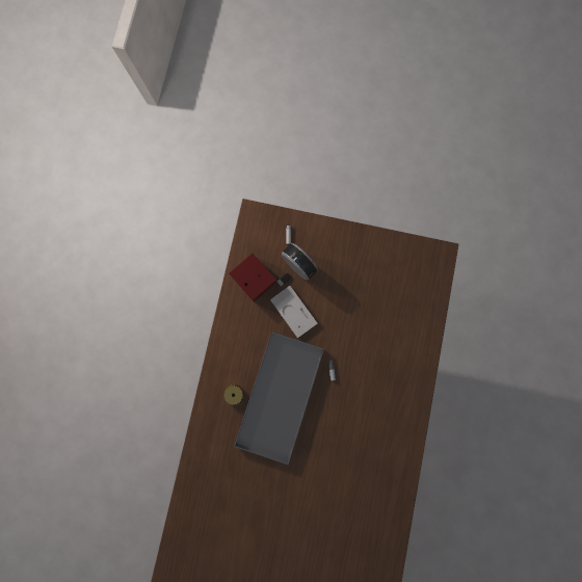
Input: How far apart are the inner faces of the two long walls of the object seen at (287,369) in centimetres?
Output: 12 cm
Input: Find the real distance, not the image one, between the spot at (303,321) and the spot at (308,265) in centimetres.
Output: 13 cm
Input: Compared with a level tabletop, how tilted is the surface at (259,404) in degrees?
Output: 0°
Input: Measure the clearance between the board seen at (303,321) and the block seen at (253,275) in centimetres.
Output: 2 cm
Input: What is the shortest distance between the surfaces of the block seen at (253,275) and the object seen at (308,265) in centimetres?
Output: 4 cm
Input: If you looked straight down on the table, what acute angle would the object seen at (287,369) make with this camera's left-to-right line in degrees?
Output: 72°
